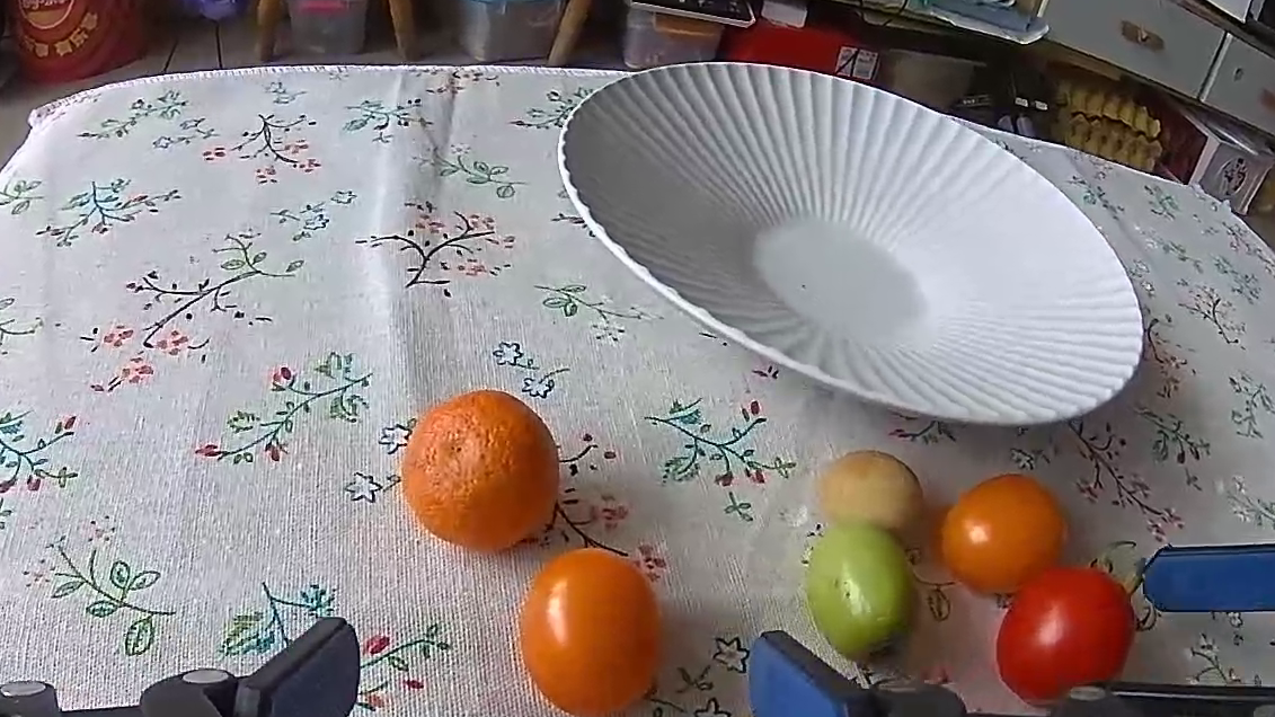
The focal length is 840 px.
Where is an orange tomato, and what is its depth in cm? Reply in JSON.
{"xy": [592, 608], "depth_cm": 16.4}
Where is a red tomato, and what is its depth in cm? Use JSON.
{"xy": [1069, 622], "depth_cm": 16.7}
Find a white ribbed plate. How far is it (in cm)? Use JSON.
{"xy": [831, 221], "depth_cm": 30.6}
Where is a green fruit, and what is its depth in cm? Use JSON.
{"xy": [856, 582], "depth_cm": 18.0}
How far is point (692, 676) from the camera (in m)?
0.183
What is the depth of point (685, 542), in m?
0.209
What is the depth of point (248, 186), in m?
0.297
